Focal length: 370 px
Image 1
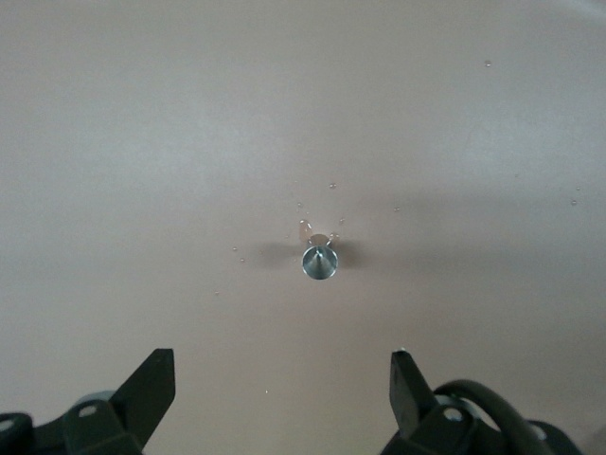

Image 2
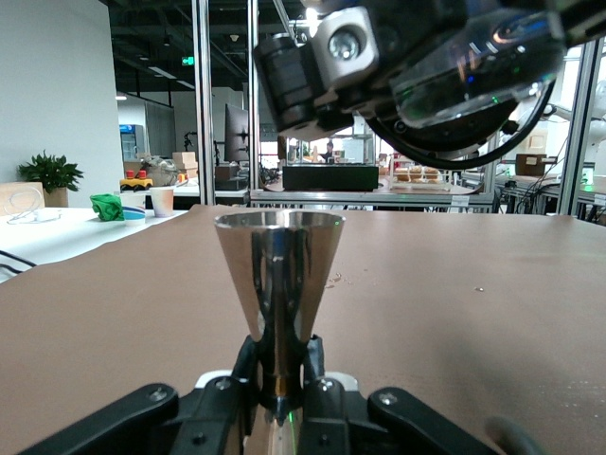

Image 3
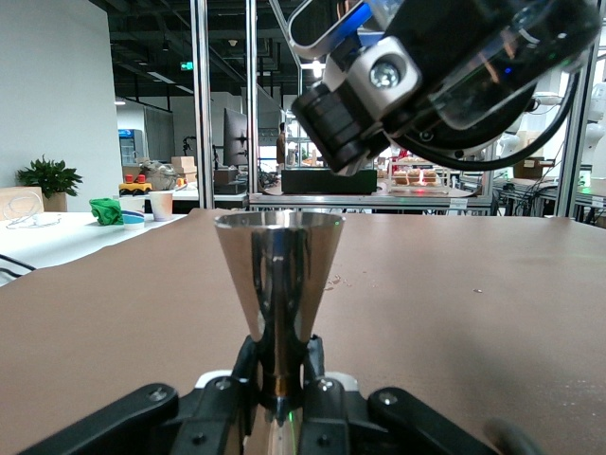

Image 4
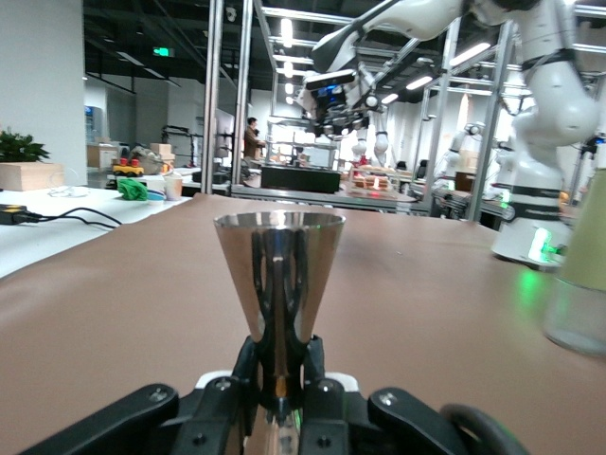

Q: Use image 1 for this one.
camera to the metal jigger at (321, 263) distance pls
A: 19.9 in.
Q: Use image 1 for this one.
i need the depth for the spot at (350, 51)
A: 22.2 in.
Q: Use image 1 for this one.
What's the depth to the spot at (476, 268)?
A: 24.2 in.
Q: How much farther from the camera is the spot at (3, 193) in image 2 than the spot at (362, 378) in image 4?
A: 29.3 in.
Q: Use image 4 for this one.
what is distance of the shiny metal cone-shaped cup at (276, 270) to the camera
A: 4.5 in.
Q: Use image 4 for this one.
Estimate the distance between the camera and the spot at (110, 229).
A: 34.6 in.
